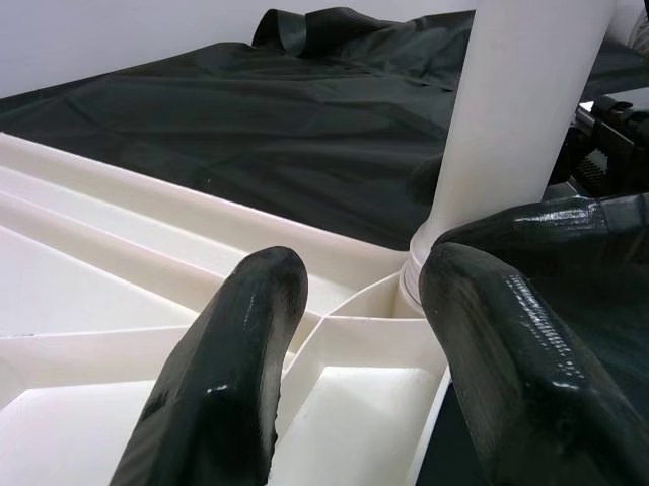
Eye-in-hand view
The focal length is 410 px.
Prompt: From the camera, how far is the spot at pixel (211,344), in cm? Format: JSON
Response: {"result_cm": 6.2}

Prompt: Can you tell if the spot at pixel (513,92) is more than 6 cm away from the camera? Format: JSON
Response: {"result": true}

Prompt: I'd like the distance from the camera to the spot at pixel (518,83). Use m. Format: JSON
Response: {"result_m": 0.116}

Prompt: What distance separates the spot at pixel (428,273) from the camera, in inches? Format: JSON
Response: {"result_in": 3.8}

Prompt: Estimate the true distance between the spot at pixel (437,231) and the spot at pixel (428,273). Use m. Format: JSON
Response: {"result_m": 0.059}

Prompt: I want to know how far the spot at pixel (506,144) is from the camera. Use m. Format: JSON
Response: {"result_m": 0.122}

